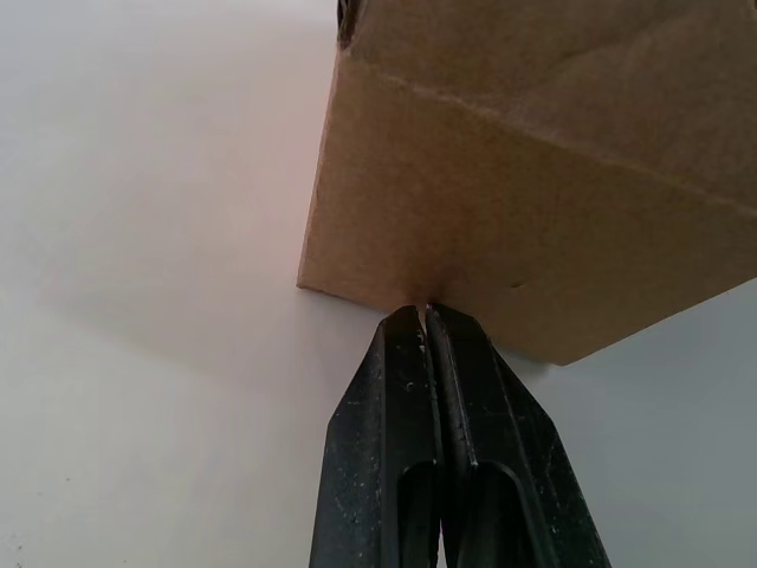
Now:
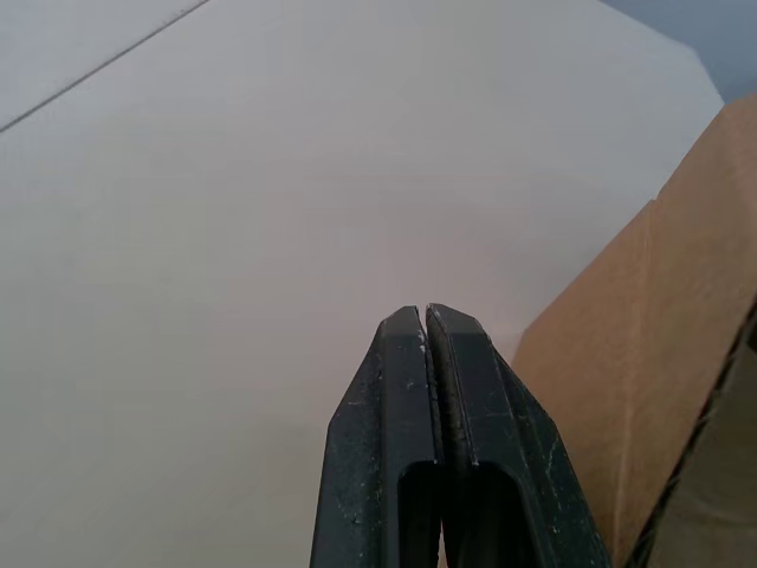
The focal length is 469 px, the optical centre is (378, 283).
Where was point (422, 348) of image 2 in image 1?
on the gripper
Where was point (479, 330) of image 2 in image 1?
on the gripper
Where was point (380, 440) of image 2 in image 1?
on the gripper
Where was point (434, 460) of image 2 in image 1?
on the gripper
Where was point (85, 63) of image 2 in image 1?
out of view
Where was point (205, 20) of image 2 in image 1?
out of view
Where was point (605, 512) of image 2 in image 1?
on the gripper
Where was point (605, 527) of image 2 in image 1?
on the gripper
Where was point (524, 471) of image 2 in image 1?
on the gripper
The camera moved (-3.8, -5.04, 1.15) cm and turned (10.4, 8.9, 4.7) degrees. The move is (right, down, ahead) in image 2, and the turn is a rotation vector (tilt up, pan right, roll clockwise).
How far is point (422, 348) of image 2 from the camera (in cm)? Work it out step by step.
Same point in image 1: it moves with the camera, so can't triangulate
Depth ≈ 7.3 cm
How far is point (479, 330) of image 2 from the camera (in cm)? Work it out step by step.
Same point in image 1: it moves with the camera, so can't triangulate
Depth ≈ 7.5 cm
